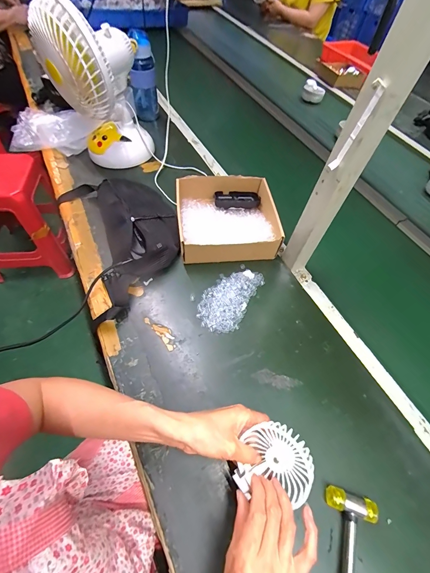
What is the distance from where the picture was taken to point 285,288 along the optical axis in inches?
22.64

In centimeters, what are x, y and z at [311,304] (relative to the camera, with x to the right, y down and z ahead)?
(19.5, 3.5, 56.3)

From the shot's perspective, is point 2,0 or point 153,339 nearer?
point 153,339

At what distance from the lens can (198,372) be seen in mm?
476

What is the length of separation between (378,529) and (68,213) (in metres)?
0.797

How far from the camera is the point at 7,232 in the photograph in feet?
4.512

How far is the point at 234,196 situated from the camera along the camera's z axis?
0.685m

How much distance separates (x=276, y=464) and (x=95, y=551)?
0.204 metres

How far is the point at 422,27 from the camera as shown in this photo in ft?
0.937

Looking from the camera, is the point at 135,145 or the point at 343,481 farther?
the point at 135,145

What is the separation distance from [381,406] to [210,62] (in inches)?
60.63

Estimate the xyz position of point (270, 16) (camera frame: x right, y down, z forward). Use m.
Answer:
(0.327, -1.599, 1.620)

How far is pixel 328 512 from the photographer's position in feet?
1.250

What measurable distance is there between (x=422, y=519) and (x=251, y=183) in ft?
2.163

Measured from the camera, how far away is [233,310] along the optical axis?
1.733 ft

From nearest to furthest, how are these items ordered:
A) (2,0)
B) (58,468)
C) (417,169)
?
(58,468) < (417,169) < (2,0)

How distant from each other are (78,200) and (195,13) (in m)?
1.404

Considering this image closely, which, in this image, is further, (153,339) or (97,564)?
(153,339)

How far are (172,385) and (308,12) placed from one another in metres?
2.039

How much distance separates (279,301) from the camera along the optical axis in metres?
0.556

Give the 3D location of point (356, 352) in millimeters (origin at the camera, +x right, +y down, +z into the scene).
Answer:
(261, 121, 516)

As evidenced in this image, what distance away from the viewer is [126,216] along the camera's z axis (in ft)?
1.819

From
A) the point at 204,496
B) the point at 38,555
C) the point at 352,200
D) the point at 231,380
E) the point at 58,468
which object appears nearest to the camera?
the point at 38,555
